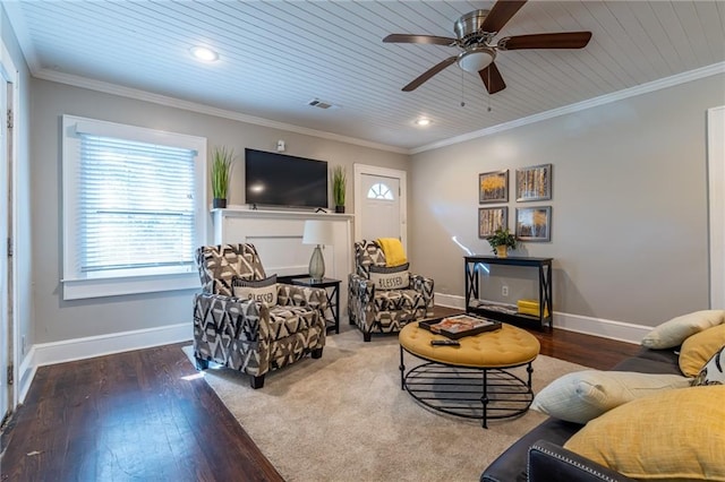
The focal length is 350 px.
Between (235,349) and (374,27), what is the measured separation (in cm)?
250

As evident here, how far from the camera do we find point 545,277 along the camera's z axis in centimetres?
402

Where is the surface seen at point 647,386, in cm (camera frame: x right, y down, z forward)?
(89, 46, 109)

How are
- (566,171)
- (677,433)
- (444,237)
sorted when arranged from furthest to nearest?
(444,237) → (566,171) → (677,433)

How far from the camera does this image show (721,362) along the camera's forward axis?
39.9 inches

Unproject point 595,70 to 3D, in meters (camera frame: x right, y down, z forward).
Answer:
(2.03, -1.49, 3.03)

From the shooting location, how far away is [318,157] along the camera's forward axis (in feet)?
15.5

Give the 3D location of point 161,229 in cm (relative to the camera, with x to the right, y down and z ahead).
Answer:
(-203, -12, 349)

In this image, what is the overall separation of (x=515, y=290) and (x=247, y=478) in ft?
12.3

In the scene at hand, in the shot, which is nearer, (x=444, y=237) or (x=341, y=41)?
(x=341, y=41)

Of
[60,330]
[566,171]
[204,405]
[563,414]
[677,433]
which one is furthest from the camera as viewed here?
[566,171]

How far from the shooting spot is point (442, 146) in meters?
5.27

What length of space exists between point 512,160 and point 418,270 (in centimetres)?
222

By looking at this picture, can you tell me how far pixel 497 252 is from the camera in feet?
14.5

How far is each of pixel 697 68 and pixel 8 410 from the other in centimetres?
571

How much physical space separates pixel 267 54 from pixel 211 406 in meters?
2.58

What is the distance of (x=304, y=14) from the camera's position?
2244 millimetres

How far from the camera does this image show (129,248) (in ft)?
10.9

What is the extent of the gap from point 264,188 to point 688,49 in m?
4.07

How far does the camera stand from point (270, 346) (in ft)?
8.26

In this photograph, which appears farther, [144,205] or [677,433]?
[144,205]

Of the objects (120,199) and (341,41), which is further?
(120,199)

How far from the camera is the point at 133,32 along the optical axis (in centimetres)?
239
